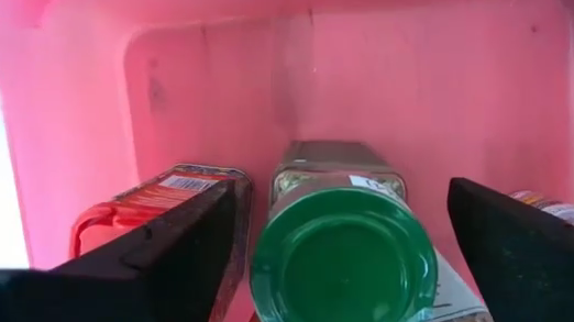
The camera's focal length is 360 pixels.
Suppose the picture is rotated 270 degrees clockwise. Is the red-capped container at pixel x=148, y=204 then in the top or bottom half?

bottom

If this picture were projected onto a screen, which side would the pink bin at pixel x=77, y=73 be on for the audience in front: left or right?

left

